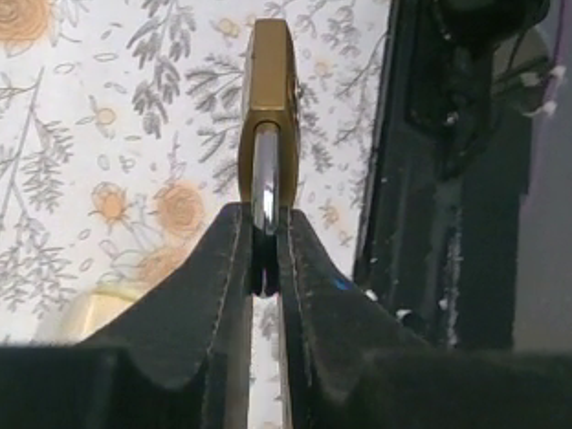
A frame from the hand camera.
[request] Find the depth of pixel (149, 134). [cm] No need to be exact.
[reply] approx. 39 cm
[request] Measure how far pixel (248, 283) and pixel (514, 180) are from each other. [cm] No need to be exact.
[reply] approx. 44 cm
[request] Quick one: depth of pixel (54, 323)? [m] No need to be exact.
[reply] approx. 0.35 m
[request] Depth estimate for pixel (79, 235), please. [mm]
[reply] approx. 364 mm
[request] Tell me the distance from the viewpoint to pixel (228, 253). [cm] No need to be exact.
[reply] approx. 11 cm
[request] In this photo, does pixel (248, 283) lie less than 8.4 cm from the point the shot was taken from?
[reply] no
